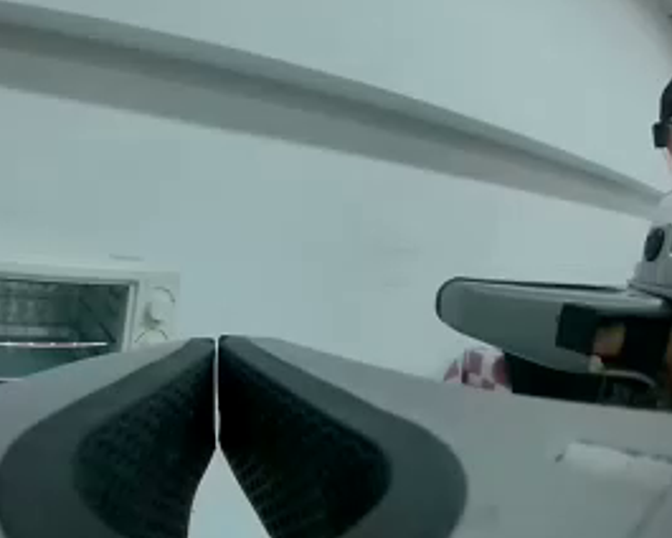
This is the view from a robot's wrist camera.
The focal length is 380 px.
1. In three-dimensional space, how far apart are the spot at (516,138) and the spot at (292,69)? (Unit: inches)
about 35.3 inches
2. Quick one: the spot at (516,138) or the spot at (51,272), which is farther out from the camera?
the spot at (516,138)
3. in the picture how much farther away the spot at (371,343) is than the spot at (287,183)
(Unit: inches)
about 9.0 inches
